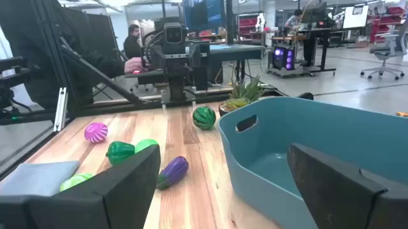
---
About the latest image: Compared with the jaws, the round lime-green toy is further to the left in the image.
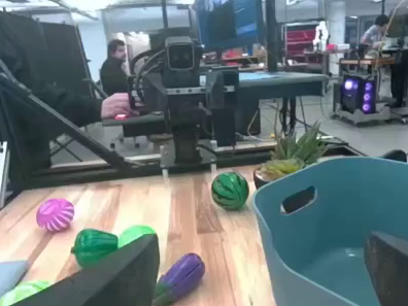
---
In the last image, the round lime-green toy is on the left.
